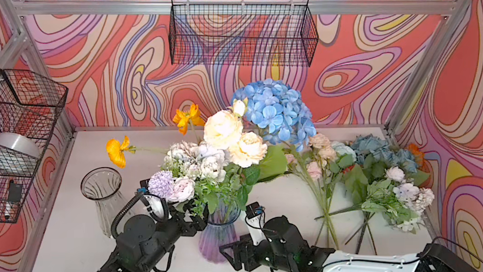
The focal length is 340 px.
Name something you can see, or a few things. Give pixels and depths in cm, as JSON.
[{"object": "clear ribbed glass vase", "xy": [103, 184], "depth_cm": 85.2}, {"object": "small black device in basket", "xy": [16, 189], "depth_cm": 74.6}, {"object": "white tape roll", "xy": [15, 141], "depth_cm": 75.5}]
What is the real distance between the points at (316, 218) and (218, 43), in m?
0.607
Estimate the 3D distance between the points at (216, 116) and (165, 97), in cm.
58.0
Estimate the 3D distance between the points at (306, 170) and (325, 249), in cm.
44.5
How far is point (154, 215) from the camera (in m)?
0.690
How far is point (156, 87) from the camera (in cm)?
115.9
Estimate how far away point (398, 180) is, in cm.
94.3
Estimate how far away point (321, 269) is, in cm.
62.6
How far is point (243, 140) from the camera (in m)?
0.651
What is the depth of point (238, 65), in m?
1.106
